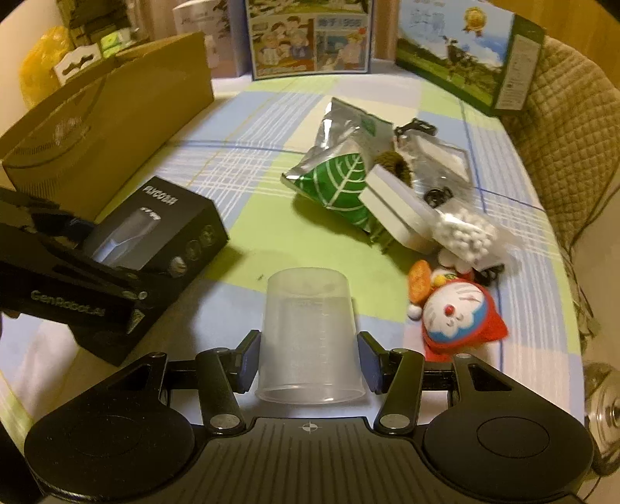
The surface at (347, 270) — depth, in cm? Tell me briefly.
Along the camera's viewing axis, the surface at (347, 270) is 20.4cm out.
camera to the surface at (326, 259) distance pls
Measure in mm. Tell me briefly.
The range from the camera to the surface at (326, 259) is 210mm.
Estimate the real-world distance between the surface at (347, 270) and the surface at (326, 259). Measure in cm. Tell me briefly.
The distance from the surface at (347, 270) to the surface at (326, 259) is 1.7cm.
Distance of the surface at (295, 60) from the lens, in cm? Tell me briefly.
The surface at (295, 60) appears at a camera distance of 41.6cm.
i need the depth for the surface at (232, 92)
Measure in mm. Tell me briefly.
From the lens, the surface at (232, 92) is about 410mm away.
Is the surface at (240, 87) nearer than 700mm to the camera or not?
Yes
